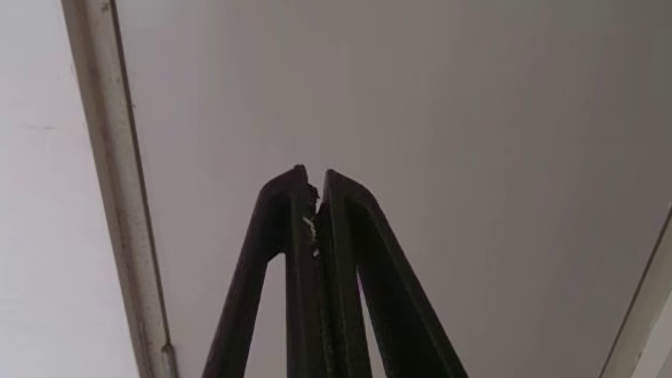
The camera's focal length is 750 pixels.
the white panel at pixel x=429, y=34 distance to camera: 58.4 centimetres
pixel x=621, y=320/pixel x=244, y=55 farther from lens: pixel x=621, y=320
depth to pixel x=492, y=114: 62.1 centimetres
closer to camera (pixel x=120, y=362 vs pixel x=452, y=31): pixel x=452, y=31
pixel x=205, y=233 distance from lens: 71.3 centimetres
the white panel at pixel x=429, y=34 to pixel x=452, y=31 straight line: 1.7 centimetres
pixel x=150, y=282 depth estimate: 75.6 centimetres
